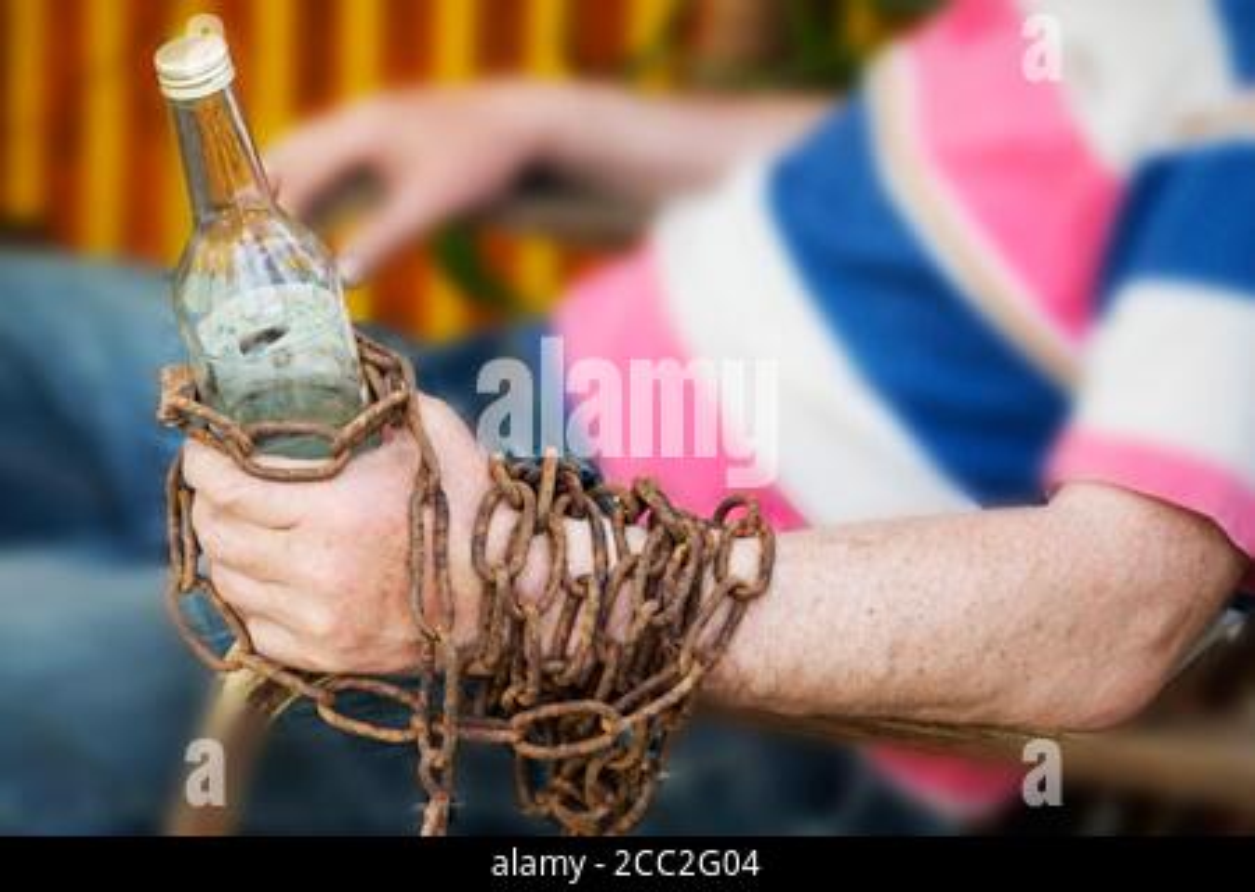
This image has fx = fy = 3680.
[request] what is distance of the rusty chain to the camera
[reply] About 1.54 metres.
